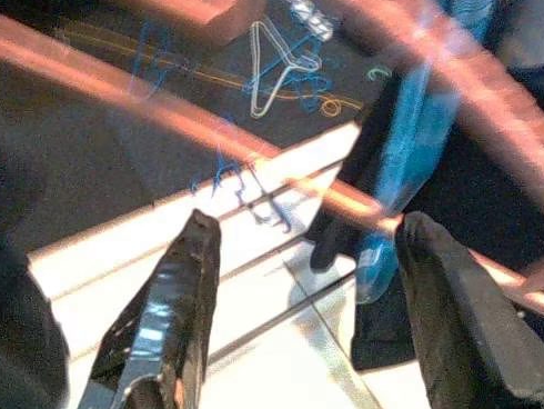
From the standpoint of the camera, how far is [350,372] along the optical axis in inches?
31.46

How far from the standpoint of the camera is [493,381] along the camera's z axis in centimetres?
6.7

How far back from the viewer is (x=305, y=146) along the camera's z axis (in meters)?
0.908

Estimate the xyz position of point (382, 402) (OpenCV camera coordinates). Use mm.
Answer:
(191, 344, 788)

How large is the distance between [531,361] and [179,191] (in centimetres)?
87.3

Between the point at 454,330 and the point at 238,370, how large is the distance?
30.04 inches

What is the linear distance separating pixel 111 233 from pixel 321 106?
1.897ft

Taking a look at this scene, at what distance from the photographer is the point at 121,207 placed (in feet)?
2.898

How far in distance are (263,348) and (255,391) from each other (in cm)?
7.3

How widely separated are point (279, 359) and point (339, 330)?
0.125 m

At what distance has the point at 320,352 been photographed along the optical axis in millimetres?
816

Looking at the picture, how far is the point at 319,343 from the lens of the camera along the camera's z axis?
0.824m

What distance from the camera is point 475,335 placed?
0.071m

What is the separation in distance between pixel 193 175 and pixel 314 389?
0.477 m

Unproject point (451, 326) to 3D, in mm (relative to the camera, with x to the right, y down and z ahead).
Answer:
(31, 21, 78)

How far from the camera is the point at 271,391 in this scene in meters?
0.772

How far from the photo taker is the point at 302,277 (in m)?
0.881

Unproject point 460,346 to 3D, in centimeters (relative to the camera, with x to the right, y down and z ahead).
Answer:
(3.1, 2.3, 7.4)
